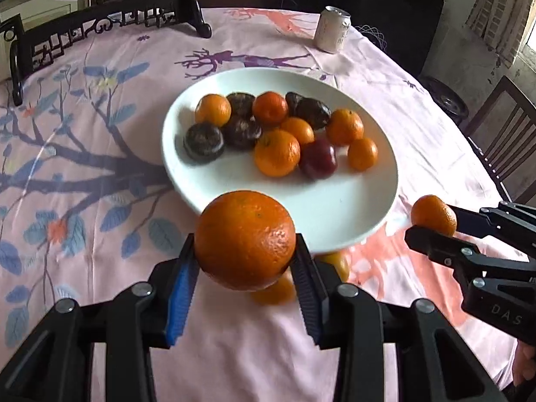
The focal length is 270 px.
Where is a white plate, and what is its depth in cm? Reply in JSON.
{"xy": [336, 212], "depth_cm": 24.6}
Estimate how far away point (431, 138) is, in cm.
34.6
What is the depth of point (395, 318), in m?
0.06
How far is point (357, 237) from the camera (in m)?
0.20
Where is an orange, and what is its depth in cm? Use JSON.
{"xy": [244, 241], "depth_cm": 9.5}
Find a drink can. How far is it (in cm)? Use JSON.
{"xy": [334, 23], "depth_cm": 43.7}
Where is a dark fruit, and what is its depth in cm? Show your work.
Pixel: (317, 163)
Edge pixels: (309, 143), (327, 177)
Apparent span = √((327 − 309)² + (177 − 143)²) = 38 px
Actual span ≈ 3.6 cm
Depth = focal length × actual span ÷ apparent span = 270 × 3.6 ÷ 38 = 25.6 cm
